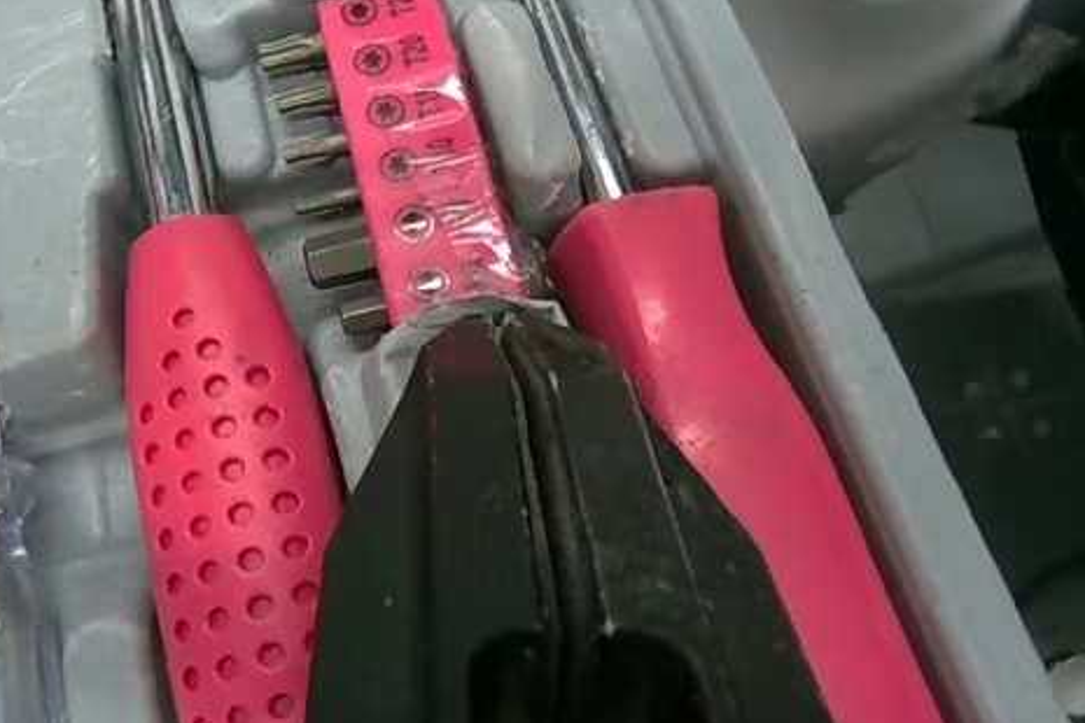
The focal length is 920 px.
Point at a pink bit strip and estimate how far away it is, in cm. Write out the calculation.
Pixel: (383, 127)
Edges: (353, 161), (480, 129)
Size in pixels = sqrt((480 - 353)^2 + (161 - 129)^2) = 131 px
Physical size ≈ 1.6 cm
Distance from the camera = focal length * physical size / size in pixels = 920 * 1.6 / 131 = 11.2 cm
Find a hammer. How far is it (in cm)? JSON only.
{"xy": [162, 159], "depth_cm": 11.4}
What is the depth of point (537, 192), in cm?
11.2
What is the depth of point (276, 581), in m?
0.094
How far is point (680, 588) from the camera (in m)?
0.060
